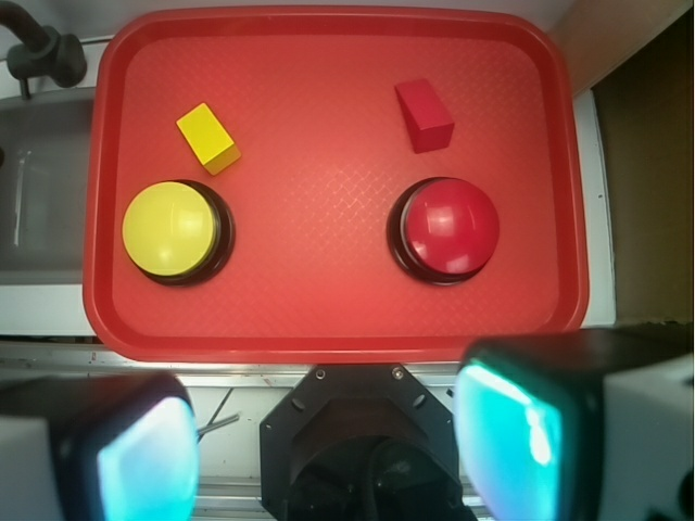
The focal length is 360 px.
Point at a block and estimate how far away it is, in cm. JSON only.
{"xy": [213, 145], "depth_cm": 27.8}
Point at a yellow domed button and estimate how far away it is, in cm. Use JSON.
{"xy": [169, 223], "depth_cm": 25.8}
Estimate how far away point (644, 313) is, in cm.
28.9
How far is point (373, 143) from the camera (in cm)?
30.5
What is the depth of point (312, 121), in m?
0.305
